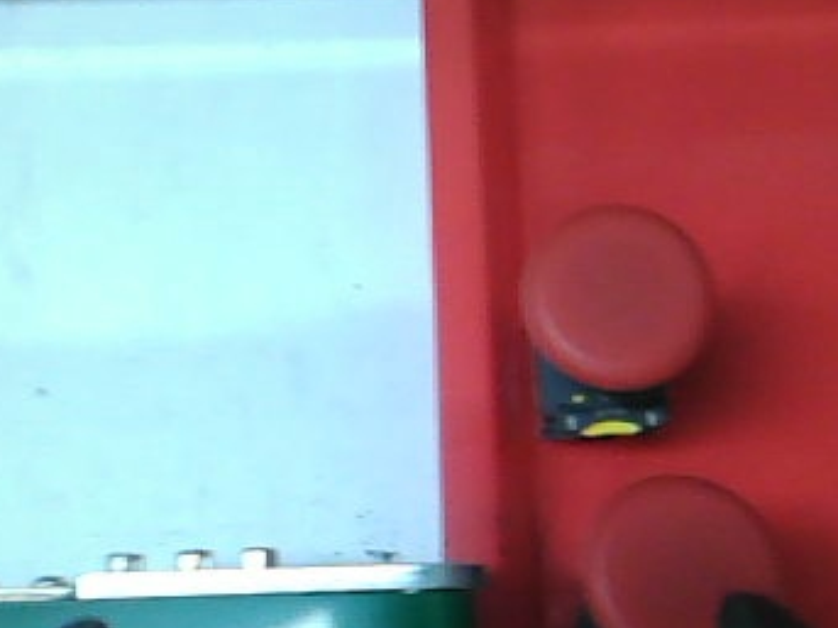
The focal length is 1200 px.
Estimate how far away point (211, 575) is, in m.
0.24
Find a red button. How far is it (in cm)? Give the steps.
Pixel: (616, 284)
Edge pixels: (552, 233), (685, 367)
Size in pixels = sqrt((685 - 552)^2 + (367 - 233)^2) = 189 px
Actual size: about 3.7 cm
Depth = focal length * actual size / size in pixels = 1200 * 3.7 / 189 = 23.5 cm
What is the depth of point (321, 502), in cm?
31.0
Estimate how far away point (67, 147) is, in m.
0.34
